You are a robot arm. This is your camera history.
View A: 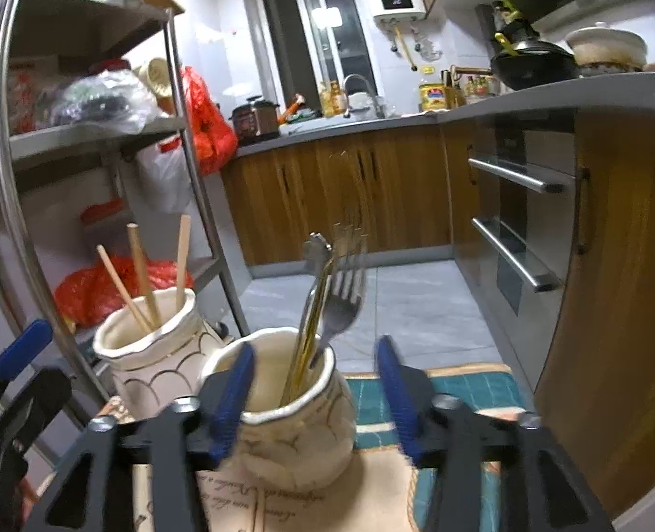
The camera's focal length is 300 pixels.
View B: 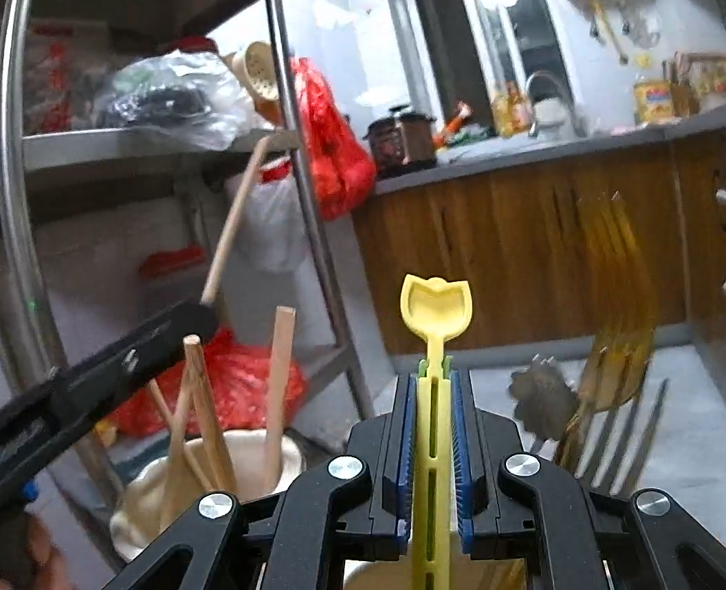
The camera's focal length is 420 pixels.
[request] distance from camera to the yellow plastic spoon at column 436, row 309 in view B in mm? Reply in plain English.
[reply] Roughly 148 mm.
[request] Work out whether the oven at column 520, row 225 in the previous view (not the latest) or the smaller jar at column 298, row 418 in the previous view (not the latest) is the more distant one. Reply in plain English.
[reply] The oven is more distant.
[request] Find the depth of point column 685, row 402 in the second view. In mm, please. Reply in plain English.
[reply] It's 921 mm away.
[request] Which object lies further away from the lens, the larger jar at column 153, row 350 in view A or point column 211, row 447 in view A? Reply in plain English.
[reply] The larger jar at column 153, row 350 in view A is the farther one.
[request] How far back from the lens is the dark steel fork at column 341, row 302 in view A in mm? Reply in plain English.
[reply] 170 mm or so.
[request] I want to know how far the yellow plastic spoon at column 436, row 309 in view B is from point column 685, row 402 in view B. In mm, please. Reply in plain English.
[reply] Approximately 1207 mm.
